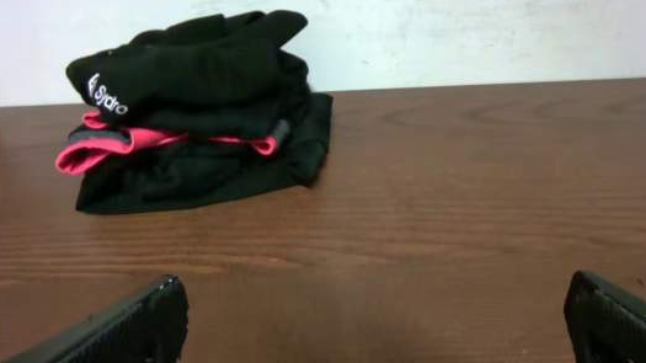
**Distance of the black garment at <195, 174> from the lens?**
14.5 inches

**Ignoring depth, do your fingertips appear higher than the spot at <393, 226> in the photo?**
no

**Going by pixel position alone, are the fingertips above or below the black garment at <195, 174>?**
below

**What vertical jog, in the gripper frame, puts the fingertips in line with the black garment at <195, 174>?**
down by 4.3 inches

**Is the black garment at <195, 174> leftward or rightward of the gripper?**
left

